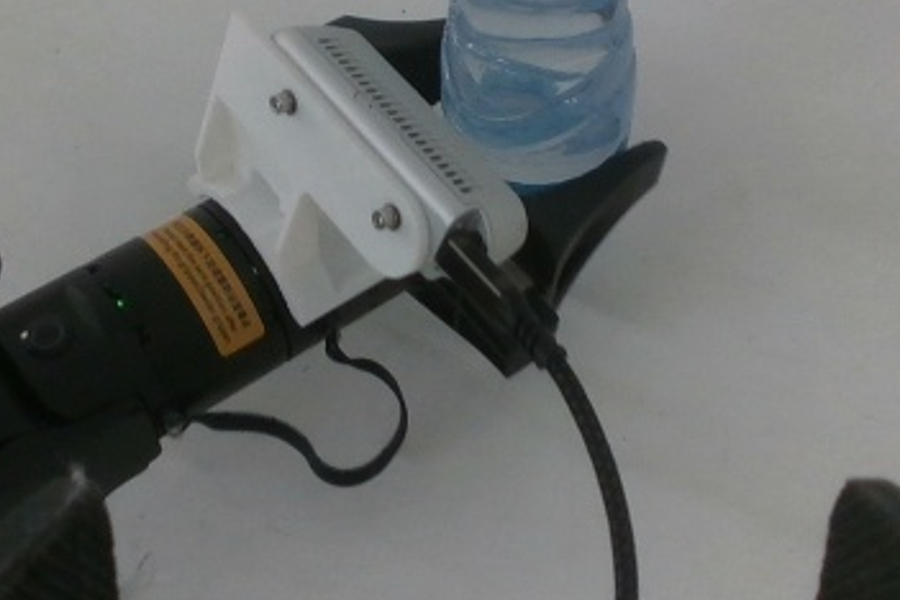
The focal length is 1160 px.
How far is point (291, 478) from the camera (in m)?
0.41
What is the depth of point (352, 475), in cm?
40.8
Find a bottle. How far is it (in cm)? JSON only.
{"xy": [537, 39], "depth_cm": 34.0}
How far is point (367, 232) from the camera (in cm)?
29.6
